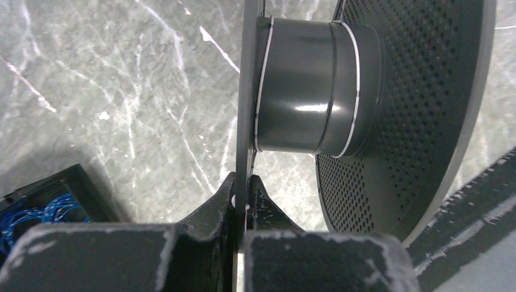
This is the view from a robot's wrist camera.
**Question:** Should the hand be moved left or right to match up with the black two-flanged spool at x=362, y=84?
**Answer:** right

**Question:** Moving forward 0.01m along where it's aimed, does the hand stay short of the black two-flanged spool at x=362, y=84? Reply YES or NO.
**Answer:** YES

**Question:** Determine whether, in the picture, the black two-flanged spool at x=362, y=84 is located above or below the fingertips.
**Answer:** above

